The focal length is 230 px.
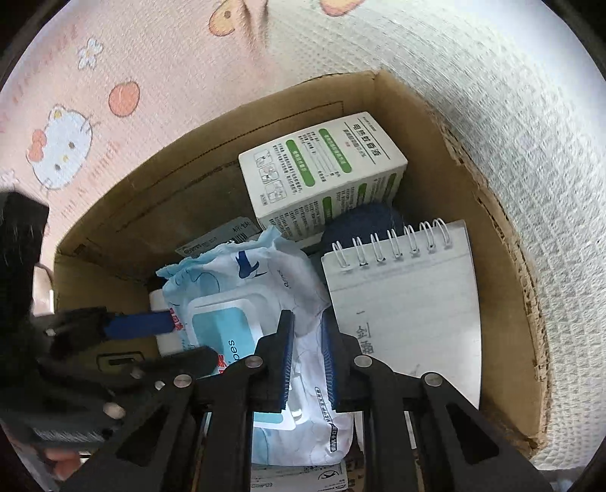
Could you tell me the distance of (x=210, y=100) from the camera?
384mm

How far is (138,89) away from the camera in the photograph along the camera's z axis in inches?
11.74

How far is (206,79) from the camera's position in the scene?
35.7 centimetres

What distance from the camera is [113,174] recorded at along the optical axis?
38.0cm

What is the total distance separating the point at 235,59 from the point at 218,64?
44mm

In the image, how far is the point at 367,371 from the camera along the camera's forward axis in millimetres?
71

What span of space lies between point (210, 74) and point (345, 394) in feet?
1.81

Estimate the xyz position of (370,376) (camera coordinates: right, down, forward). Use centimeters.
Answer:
(2.3, 4.1, 6.9)

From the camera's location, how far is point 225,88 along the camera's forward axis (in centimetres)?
37.4

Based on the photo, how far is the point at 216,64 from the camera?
33.8 centimetres

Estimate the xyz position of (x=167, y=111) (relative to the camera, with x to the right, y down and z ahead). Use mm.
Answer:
(-288, -307, 368)

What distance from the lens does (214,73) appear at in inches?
13.85

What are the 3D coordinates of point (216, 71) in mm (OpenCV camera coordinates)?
(-180, -382, 349)

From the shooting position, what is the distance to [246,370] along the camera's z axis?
0.237 feet
